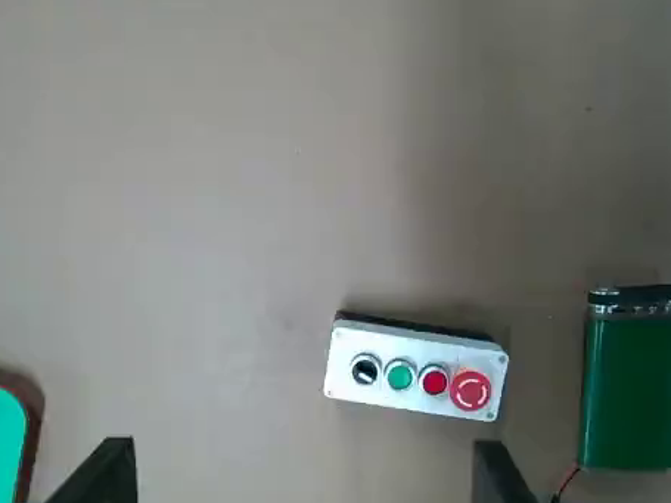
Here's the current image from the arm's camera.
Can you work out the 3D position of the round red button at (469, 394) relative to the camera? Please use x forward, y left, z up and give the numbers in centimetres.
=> (52.8, -12.1, -12.1)
